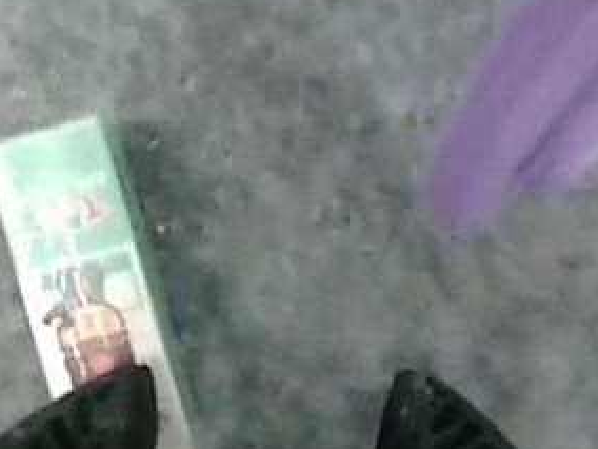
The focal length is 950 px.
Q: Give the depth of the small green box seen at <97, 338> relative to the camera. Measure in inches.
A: 4.8
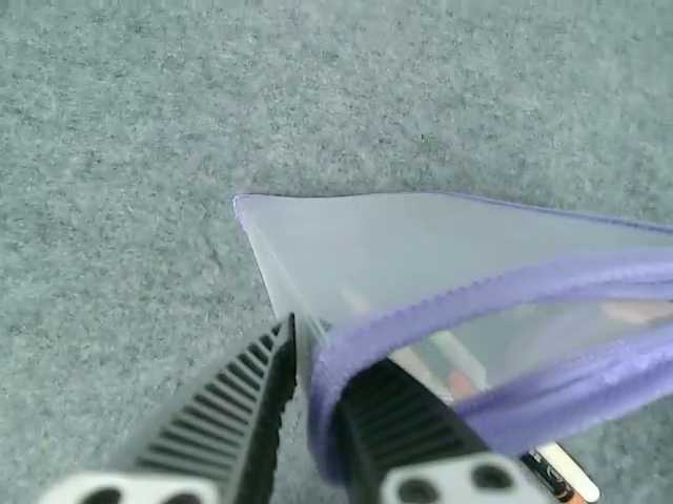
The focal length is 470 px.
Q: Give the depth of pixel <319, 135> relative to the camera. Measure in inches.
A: 12.4
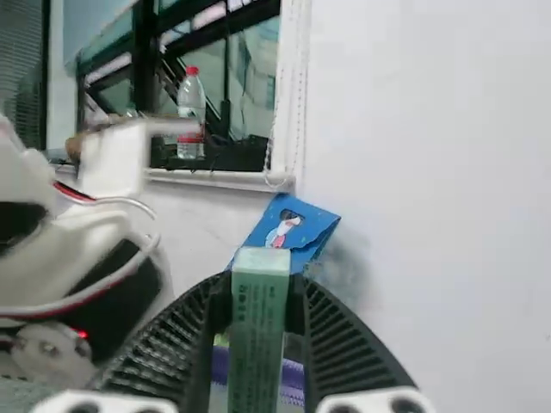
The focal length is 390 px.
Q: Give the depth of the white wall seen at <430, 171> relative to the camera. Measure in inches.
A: 18.6
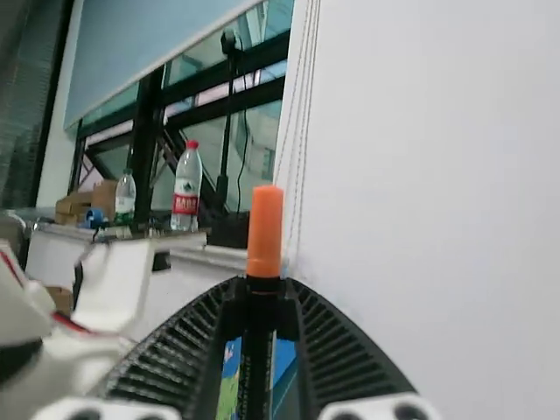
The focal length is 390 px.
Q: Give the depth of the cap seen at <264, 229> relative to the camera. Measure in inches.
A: 5.2
